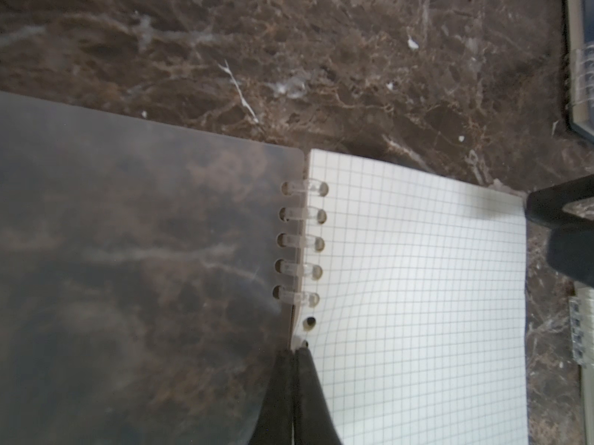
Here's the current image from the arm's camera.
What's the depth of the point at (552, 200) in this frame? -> 14.0 cm
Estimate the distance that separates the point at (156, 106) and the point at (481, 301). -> 17.9 cm
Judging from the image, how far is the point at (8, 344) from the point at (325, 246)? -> 10.4 cm
